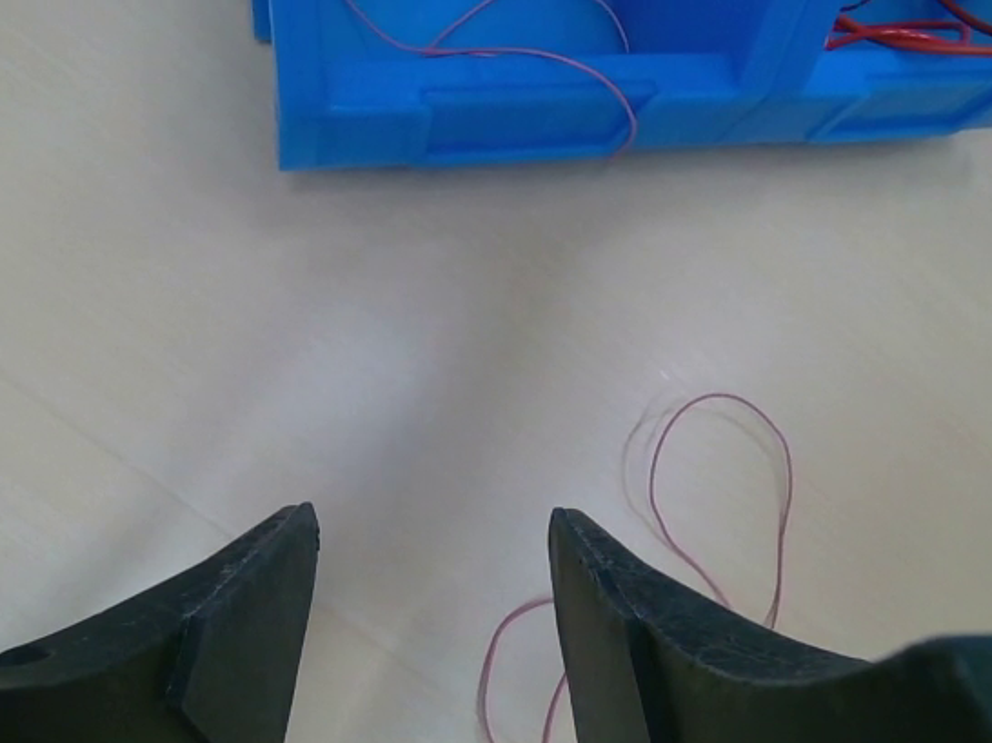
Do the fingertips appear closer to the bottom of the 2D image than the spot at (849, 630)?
No.

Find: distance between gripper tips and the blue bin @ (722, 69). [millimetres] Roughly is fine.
Distance is 171 mm.

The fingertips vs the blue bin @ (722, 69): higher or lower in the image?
In the image, the fingertips appear lower than the blue bin @ (722, 69).

